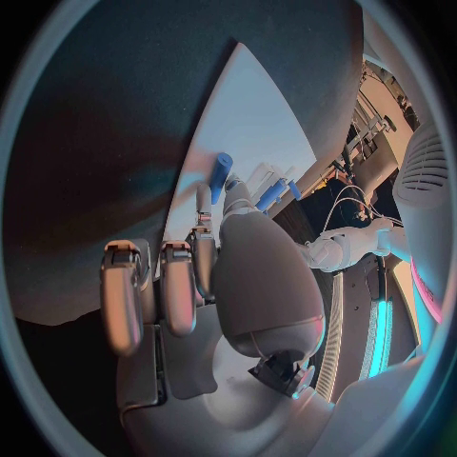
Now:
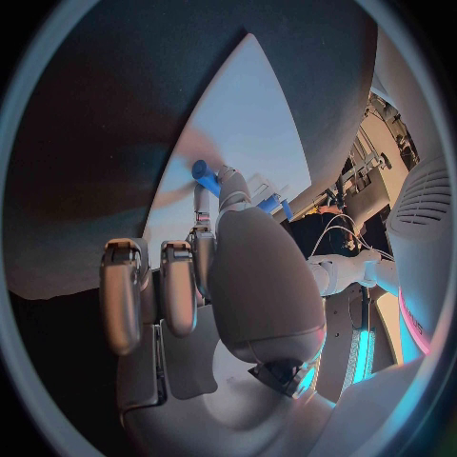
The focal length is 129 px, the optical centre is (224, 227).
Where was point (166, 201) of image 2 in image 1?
[181, 206]
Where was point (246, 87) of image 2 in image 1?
[242, 91]
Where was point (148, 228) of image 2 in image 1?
[166, 234]
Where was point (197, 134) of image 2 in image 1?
[203, 143]
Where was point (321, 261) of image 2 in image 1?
[333, 235]
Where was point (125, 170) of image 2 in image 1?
[142, 189]
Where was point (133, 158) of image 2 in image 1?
[149, 177]
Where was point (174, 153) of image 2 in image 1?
[185, 164]
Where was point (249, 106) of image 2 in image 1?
[247, 107]
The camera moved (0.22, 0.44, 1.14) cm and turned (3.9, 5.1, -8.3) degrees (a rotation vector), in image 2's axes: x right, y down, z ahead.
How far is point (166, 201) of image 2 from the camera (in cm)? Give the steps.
Match in image 1: (181, 206)
Lens distortion: too large to triangulate
Depth by eye ≈ 11.9 cm
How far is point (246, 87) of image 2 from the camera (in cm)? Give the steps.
Match in image 1: (242, 91)
Lens distortion: too large to triangulate
Depth by eye ≈ 6.1 cm
